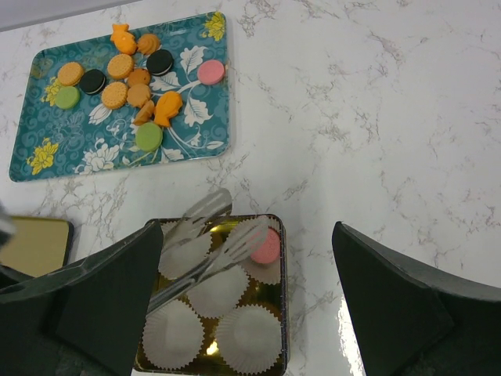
[request] Swiping the pink cookie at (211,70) toward the gripper: left or right, from the camera's view?
[reply] right
[request] If air were blown at the tray at (88,139) from the photo's middle outward, which way would the tray at (88,139) be pushed, left or right?
[reply] left
